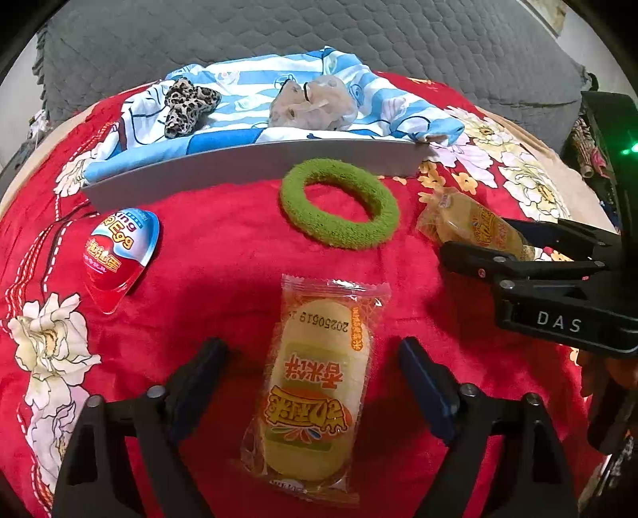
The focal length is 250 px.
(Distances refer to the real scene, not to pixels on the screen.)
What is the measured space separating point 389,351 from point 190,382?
0.094m

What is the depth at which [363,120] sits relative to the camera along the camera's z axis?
0.237 m

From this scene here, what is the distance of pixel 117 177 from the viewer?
0.130 metres

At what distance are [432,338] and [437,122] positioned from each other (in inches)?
6.73

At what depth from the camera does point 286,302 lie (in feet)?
0.376

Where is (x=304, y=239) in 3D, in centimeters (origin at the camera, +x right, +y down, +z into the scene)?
(-0.7, -2.0, 14.7)

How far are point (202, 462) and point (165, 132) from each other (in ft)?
0.809

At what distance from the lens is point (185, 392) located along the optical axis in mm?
70

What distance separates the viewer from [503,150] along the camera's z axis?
25.3cm

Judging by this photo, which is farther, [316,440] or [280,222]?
[280,222]

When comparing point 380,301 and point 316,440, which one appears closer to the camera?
point 316,440

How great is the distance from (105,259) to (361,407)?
0.158 meters

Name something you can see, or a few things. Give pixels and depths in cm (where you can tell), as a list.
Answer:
- blue striped cloth [386, 106]: 20.6 cm
- grey tray [255, 168]: 16.6 cm
- green ring [339, 203]
- beige scrunchie [310, 104]: 18.5 cm
- red-and-blue egg-shaped toy [116, 259]: 11.2 cm
- leopard scrunchie [187, 104]: 16.7 cm

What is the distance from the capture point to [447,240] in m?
0.144

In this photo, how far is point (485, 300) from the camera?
5.36 inches

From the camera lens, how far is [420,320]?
127 mm

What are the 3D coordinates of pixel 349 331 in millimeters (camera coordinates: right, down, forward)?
(14, 24, 99)

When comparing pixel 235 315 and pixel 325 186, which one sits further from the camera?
pixel 325 186
